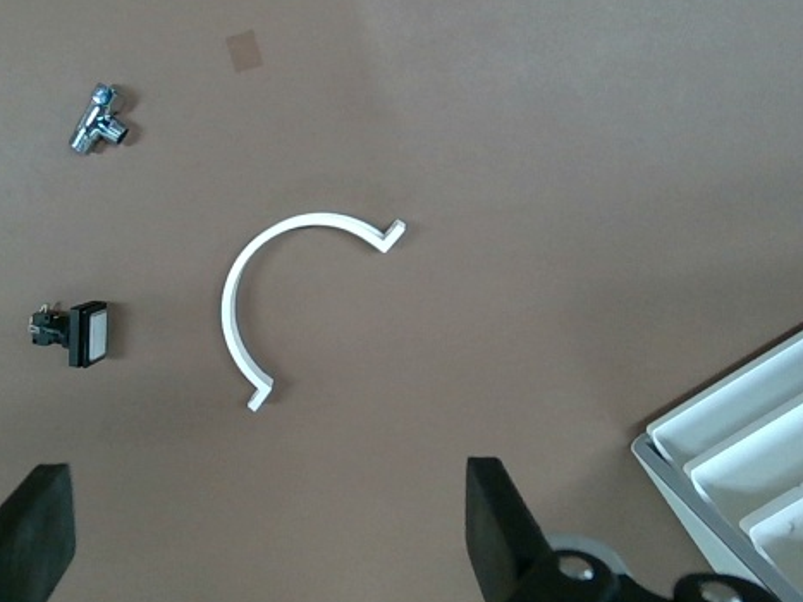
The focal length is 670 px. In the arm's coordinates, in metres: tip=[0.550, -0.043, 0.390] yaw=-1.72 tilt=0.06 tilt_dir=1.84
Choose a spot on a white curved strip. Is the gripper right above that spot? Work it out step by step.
White curved strip: at (318, 219)
Spot straight below the gripper: (327, 244)
Gap right in the picture ≈ -0.006 m
Gap up in the picture ≈ 0.023 m
Picture right, in the arm's axes = (cos(yaw), sin(yaw)) = (cos(-1.72), sin(-1.72)) = (-0.149, -0.989)
Picture up, in the arm's axes = (-sin(yaw), cos(yaw)) = (0.989, -0.149)
Move = gap right × picture right + gap up × picture up = -0.006 × (-0.149, -0.989) + 0.023 × (0.989, -0.149) = (0.024, 0.003) m
New position = tip + move = (0.550, -0.043) + (0.024, 0.003) = (0.574, -0.040) m
Distance to move = √(0.024² + 0.003²) = 0.024 m
Lined up (within 0.02 m)? 0.024 ≥ 0.02, so no
